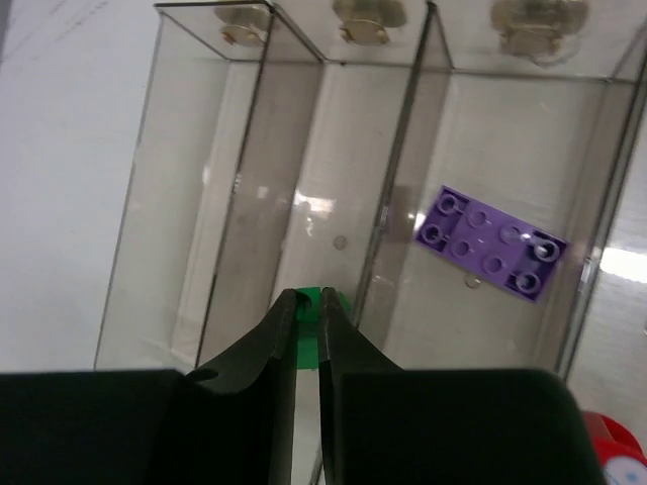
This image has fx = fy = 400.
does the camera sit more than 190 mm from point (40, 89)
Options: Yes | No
Yes
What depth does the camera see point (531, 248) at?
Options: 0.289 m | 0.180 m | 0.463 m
0.180 m
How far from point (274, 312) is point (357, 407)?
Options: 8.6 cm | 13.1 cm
8.6 cm
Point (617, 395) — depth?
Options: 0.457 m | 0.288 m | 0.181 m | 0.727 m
0.181 m
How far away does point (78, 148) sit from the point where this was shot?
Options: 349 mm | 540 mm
349 mm
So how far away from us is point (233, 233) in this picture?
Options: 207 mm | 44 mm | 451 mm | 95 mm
207 mm
